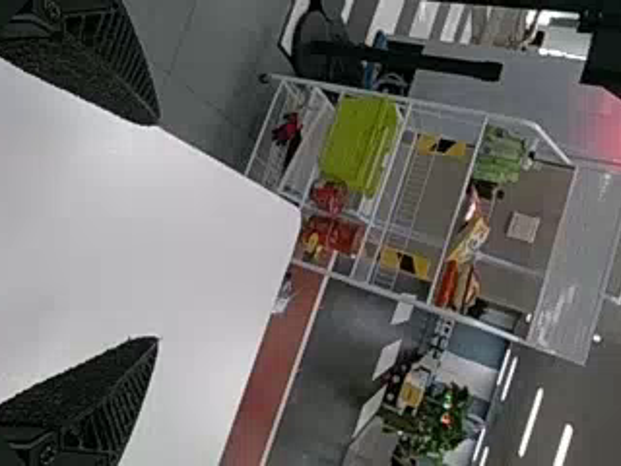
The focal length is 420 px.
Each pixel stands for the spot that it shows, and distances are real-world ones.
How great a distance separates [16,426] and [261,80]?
69.21 inches

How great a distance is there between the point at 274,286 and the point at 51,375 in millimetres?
310

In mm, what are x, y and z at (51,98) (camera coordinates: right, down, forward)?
(-147, -77, 242)

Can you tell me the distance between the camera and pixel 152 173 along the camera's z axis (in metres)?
0.326

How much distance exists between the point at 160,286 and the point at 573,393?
269.50 inches

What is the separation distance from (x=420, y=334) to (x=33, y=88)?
9.942 meters

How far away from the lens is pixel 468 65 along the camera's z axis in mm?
1683

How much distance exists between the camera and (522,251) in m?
1.960

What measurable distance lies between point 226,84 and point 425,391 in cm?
926.2

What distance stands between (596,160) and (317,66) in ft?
4.477

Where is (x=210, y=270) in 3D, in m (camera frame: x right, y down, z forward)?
(-0.101, 0.038, 0.430)

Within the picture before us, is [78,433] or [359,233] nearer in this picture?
[78,433]

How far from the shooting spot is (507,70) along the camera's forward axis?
2.140 metres

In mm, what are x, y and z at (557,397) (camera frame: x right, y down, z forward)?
(3817, 2532, 6293)

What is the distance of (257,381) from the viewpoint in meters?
2.686

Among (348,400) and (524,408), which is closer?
(348,400)

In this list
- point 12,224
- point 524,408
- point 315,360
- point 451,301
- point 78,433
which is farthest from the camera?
point 524,408

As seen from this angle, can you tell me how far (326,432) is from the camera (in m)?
4.765

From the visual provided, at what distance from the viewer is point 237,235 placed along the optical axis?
458mm

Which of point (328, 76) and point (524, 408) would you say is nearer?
point (328, 76)

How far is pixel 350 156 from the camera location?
1.556 meters

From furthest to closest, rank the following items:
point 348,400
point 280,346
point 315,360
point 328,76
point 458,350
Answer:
point 458,350
point 348,400
point 315,360
point 280,346
point 328,76

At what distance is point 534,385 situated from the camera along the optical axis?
7.958 m
